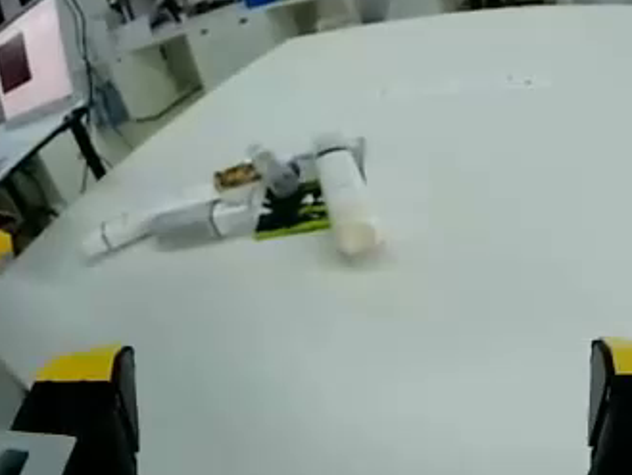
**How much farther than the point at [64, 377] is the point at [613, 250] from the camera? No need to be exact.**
Approximately 17 centimeters.

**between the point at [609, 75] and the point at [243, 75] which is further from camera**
The point at [243, 75].

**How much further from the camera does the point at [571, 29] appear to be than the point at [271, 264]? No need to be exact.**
Approximately 27 centimeters.

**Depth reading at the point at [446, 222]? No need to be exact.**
Approximately 34 centimeters.

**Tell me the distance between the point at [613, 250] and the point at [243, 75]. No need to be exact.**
Approximately 93 centimeters.

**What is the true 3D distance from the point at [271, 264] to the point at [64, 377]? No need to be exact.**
Approximately 29 centimeters.

